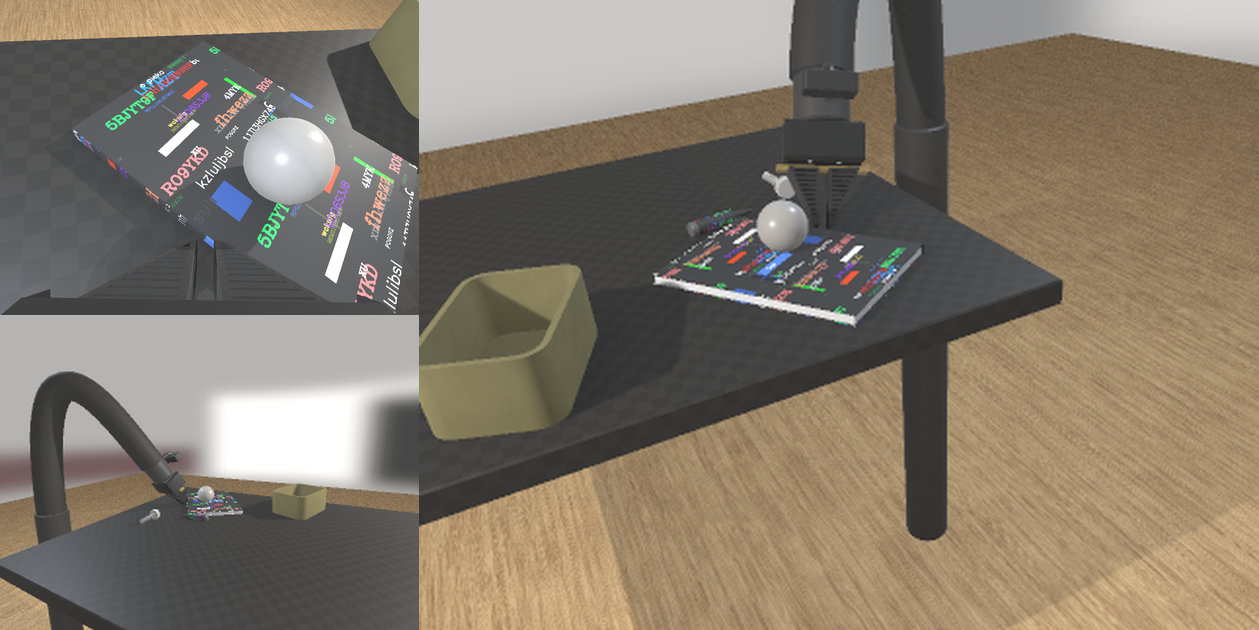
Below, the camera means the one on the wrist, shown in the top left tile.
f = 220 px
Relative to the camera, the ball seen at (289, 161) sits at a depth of 119 millimeters.
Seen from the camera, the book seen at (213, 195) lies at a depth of 156 millimeters.
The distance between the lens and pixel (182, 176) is 160 millimeters.
